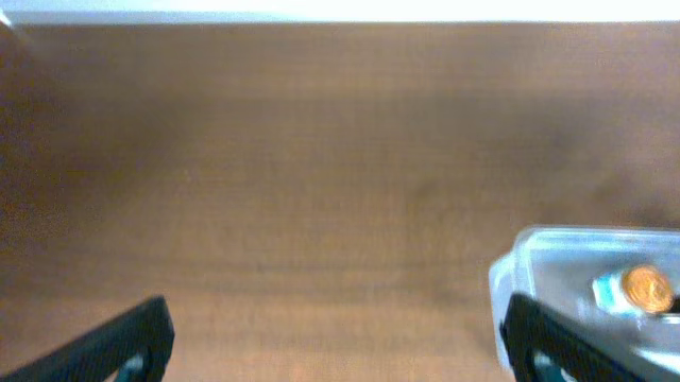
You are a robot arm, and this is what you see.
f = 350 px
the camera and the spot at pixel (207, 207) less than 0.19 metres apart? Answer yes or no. no
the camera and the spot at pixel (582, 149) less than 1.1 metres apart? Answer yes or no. yes
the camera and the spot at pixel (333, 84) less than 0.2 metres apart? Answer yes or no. no
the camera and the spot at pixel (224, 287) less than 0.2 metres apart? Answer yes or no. no
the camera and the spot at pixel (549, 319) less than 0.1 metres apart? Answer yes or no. yes
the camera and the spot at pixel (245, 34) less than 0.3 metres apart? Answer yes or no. no
